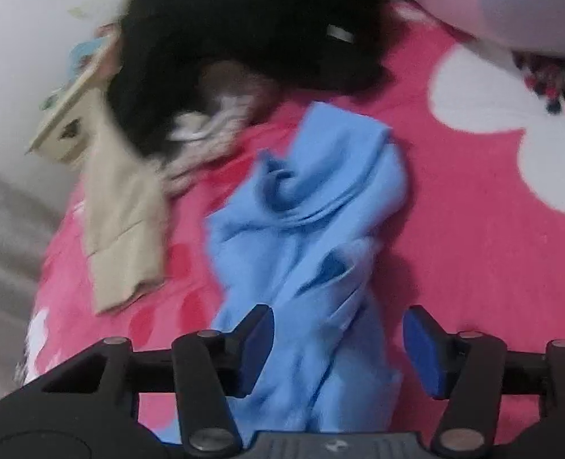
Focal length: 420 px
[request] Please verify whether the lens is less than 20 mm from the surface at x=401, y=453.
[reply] no
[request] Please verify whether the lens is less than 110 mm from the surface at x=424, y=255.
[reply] no
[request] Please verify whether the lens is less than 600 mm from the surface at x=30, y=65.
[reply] no
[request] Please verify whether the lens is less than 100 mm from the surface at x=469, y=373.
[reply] yes
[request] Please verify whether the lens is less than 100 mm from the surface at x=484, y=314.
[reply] no
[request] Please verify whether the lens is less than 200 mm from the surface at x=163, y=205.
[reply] no
